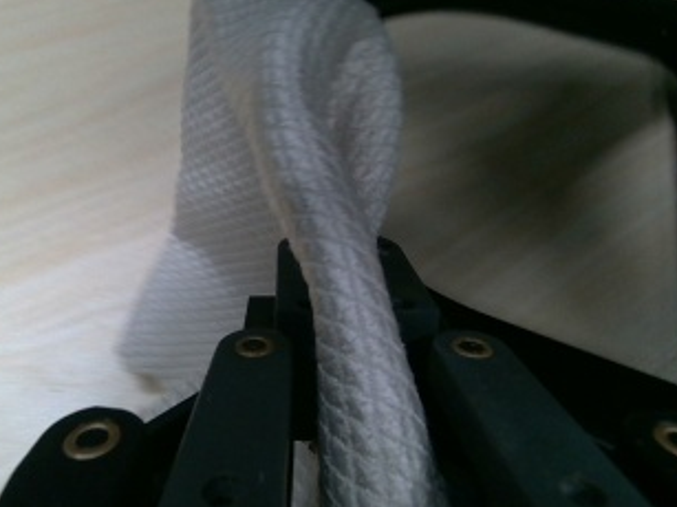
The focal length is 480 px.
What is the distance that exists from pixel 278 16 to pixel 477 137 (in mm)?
133

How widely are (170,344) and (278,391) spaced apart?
0.080 meters

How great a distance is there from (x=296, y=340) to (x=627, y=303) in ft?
0.464

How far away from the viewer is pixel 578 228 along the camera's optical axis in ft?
0.623

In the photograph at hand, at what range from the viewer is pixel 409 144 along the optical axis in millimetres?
201

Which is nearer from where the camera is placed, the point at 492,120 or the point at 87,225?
the point at 87,225

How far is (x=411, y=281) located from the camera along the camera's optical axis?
9.2 centimetres

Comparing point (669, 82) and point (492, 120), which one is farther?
point (669, 82)

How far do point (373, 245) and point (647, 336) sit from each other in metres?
0.130

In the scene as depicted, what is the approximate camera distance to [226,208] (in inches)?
5.41

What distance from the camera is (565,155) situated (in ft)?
0.693

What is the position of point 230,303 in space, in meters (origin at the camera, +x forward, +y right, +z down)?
(0.143, -0.033, 0.015)

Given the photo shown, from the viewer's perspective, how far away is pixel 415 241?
0.175 metres

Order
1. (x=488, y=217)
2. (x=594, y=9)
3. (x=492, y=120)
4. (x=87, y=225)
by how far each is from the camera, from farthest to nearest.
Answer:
(x=594, y=9)
(x=492, y=120)
(x=488, y=217)
(x=87, y=225)

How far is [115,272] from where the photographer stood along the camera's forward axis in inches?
5.93

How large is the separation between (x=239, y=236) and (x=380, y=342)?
7.5cm

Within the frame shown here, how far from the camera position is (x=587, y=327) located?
167mm

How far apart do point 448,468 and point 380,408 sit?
0.039 feet

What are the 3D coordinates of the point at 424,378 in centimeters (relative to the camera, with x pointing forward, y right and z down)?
(8.0, 1.4, 2.0)

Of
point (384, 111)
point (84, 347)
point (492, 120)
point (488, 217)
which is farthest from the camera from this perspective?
point (492, 120)

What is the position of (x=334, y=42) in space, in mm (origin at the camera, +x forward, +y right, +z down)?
(101, -1, -44)

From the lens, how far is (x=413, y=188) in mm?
189

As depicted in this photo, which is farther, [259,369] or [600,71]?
[600,71]
